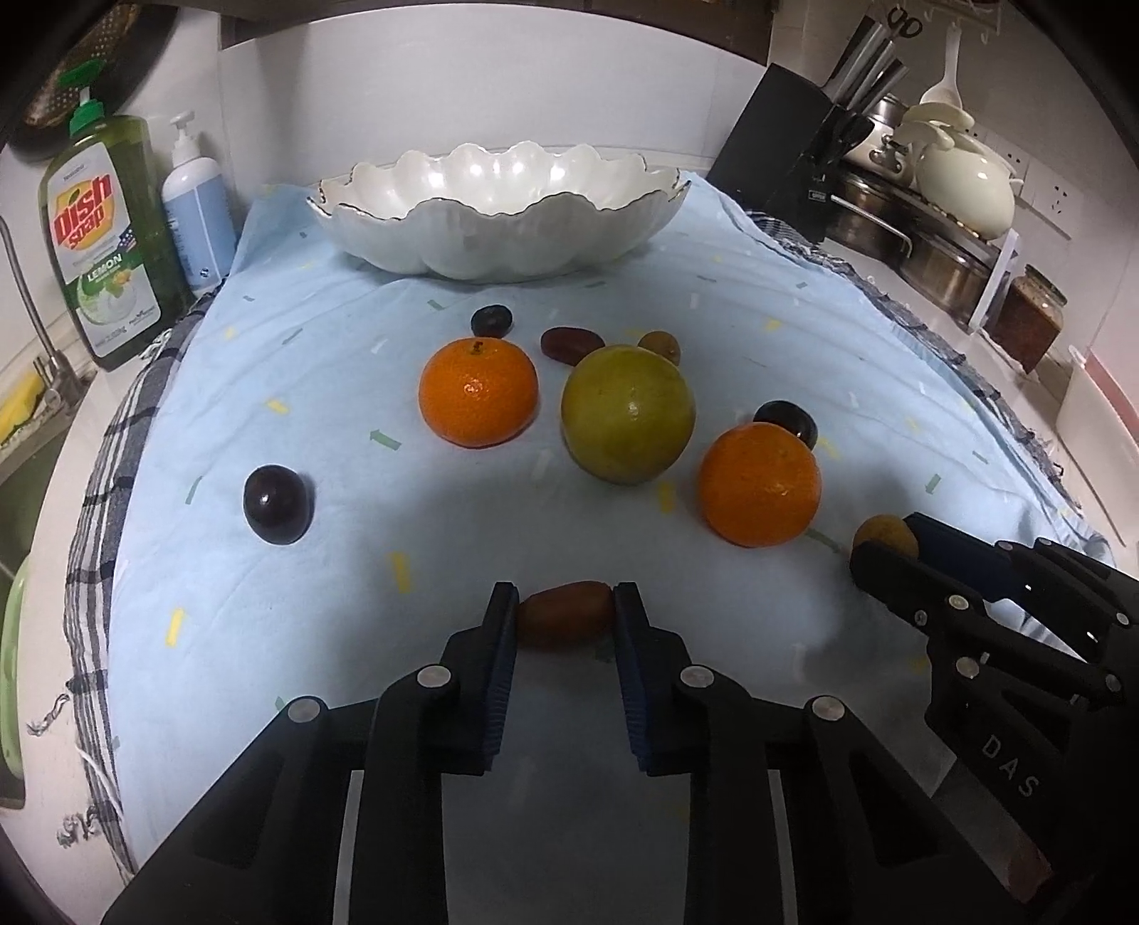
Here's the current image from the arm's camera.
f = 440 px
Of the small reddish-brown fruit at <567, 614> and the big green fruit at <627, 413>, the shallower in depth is the small reddish-brown fruit.
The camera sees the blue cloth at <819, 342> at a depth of 24 centimetres.
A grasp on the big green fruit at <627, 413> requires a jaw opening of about 5 centimetres.
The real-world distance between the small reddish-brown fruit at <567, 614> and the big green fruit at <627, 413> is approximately 6 centimetres.
